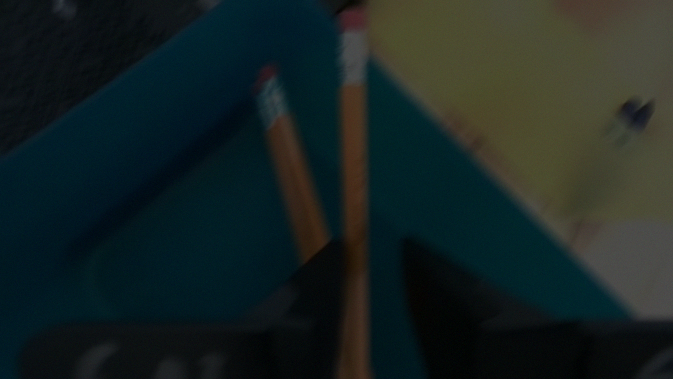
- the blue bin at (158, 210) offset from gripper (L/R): left by 8.5 cm
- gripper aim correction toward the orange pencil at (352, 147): left by 0.7 cm, up by 3.5 cm
